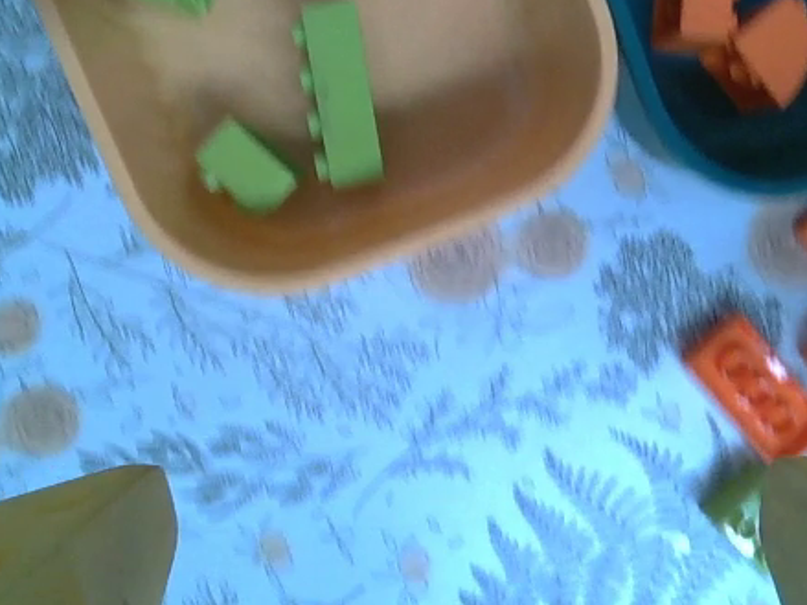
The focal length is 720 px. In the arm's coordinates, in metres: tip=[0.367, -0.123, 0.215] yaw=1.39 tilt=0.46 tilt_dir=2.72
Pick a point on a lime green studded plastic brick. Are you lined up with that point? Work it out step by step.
Lime green studded plastic brick: at (236, 164)
Going straight down, the gripper lands at: (404, 314)
Offset right in the picture: about -0.059 m
Offset up in the picture: about 0.058 m
Picture right, in the arm's axes = (cos(yaw), sin(yaw)) = (cos(1.39), sin(1.39)) = (0.180, 0.984)
Picture up, in the arm's axes = (-sin(yaw), cos(yaw)) = (-0.984, 0.180)
Move = offset right * picture right + offset up * picture up = -0.059 * (0.180, 0.984) + 0.058 * (-0.984, 0.180) = (-0.068, -0.048) m
Target = tip + move = (0.367, -0.123) + (-0.068, -0.048) = (0.299, -0.171) m
Length of the move = sqrt((-0.068)^2 + (-0.048)^2) = 0.083 m
Lined up (within 0.02 m)? 0.083 >= 0.02, so no
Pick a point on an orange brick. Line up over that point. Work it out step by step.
Orange brick: at (734, 363)
Going straight down, the gripper lands at: (404, 314)
Offset right in the picture: about 0.137 m
Offset up in the picture: about -0.024 m
Picture right, in the arm's axes = (cos(yaw), sin(yaw)) = (cos(1.39), sin(1.39)) = (0.180, 0.984)
Picture up, in the arm's axes = (-sin(yaw), cos(yaw)) = (-0.984, 0.180)
Move = offset right * picture right + offset up * picture up = 0.137 * (0.180, 0.984) + (-0.024) * (-0.984, 0.180) = (0.048, 0.130) m
Target = tip + move = (0.367, -0.123) + (0.048, 0.130) = (0.415, 0.007) m
Length of the move = sqrt(0.048^2 + 0.130^2) = 0.139 m
Lined up before the move (within 0.02 m)? 0.139 >= 0.02, so no
